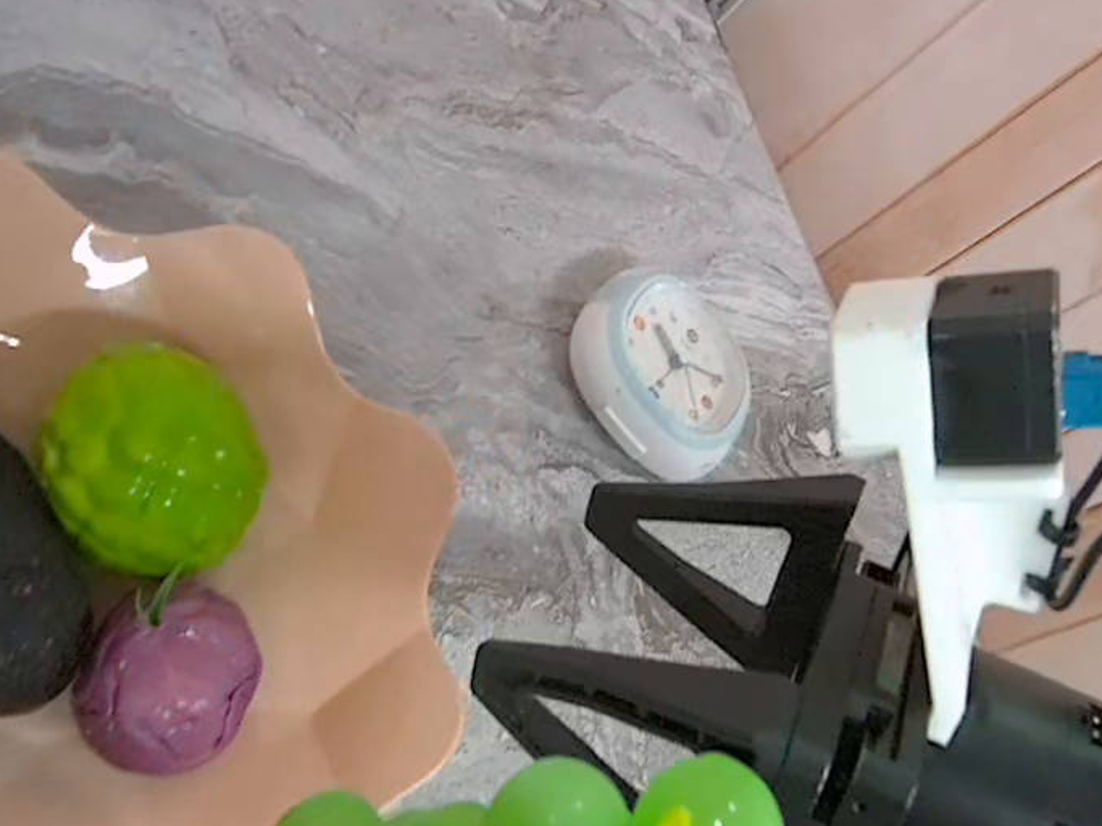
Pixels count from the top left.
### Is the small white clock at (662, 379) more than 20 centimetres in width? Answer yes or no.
no

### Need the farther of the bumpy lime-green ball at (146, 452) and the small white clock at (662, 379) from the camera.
the small white clock

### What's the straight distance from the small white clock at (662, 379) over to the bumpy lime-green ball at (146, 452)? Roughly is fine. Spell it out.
twenty-seven centimetres

